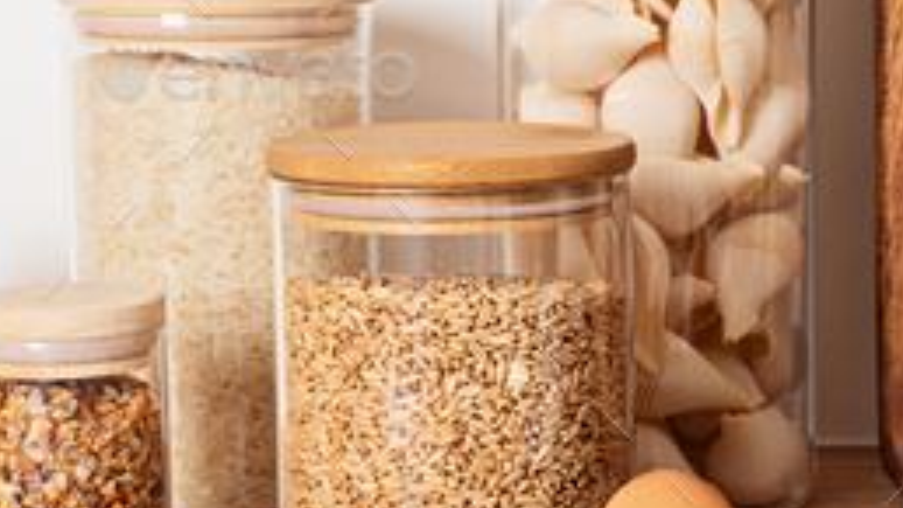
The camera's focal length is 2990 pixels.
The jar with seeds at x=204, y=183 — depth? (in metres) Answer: 0.936 m
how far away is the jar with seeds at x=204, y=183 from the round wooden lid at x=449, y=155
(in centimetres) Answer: 14.1 cm
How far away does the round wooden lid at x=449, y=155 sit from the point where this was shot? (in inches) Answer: 32.5 in
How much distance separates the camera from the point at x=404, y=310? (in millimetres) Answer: 823 mm
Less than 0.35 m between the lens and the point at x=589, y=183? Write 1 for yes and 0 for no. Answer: 0
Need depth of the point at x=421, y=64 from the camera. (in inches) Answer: 41.8 in
